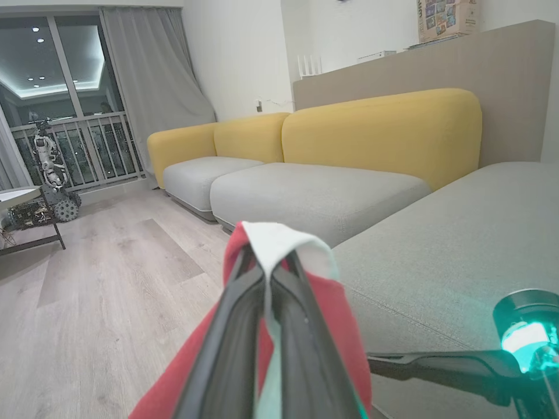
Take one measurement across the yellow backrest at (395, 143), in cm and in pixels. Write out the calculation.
True span ≈ 120.6 cm
Edge pixels: (284, 157), (481, 134)
Apparent span = √((481 - 284)² + (157 - 134)²) = 198 px
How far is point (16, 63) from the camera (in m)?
3.012
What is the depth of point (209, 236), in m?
1.818
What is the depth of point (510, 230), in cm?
60.5
